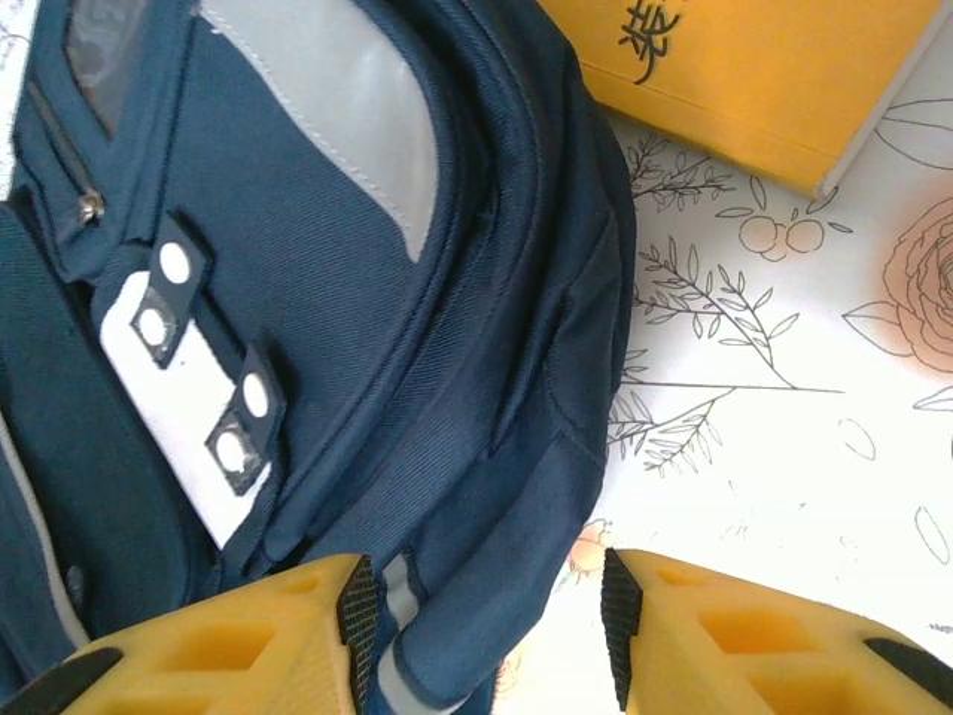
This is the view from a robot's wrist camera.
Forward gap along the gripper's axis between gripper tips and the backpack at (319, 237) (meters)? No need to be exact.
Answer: Still 0.08 m.
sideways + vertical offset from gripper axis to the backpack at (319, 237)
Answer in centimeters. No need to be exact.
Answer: Move the gripper 4 cm left and 4 cm up.
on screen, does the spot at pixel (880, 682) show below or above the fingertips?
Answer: The spot at pixel (880, 682) appears below the fingertips in the image.
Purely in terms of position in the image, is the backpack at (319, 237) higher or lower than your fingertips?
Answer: The backpack at (319, 237) is higher in the image.
